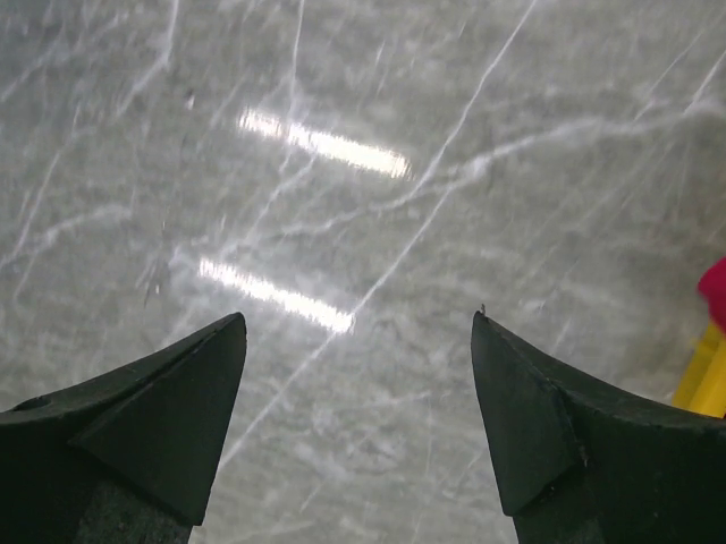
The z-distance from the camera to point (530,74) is 0.294m.
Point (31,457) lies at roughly 0.057m from the camera.
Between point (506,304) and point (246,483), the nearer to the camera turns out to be point (506,304).
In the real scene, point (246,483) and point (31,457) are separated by 0.370m, point to point.
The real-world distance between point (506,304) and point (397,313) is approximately 0.079m.
